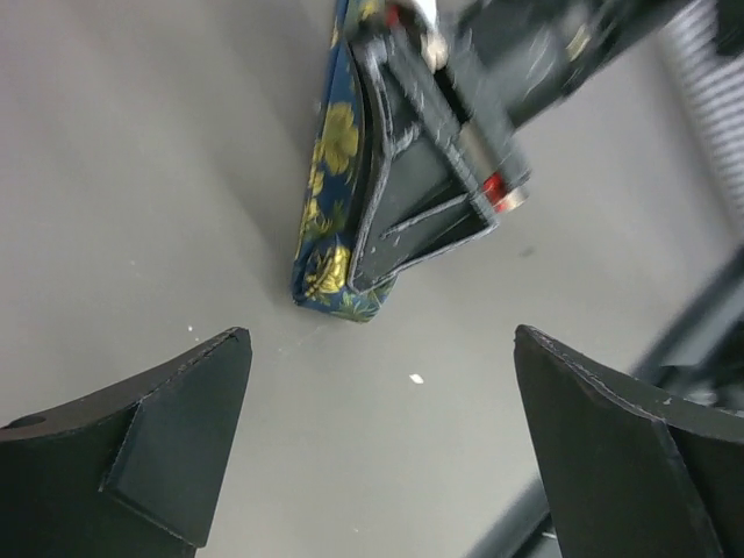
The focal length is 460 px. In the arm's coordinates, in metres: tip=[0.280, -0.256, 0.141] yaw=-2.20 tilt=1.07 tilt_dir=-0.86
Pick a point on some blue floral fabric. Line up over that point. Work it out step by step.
Blue floral fabric: at (321, 290)
Spot straight below the gripper: (297, 342)
Offset right in the image: about 0.004 m
Offset up in the image: about 0.027 m
Image right, in the arm's axes = (cos(yaw), sin(yaw)) = (cos(-2.20), sin(-2.20)) = (-0.589, -0.808)
Image up, in the arm's axes = (-sin(yaw), cos(yaw)) = (0.808, -0.589)
Move = offset right * image right + offset up * image up = 0.004 * (-0.589, -0.808) + 0.027 * (0.808, -0.589) = (0.019, -0.019) m
Target = tip + move = (0.280, -0.256) + (0.019, -0.019) = (0.299, -0.275) m
Distance to move = sqrt(0.019^2 + (-0.019)^2) = 0.027 m
Lined up before the move (within 0.02 m)? 0.027 >= 0.02, so no
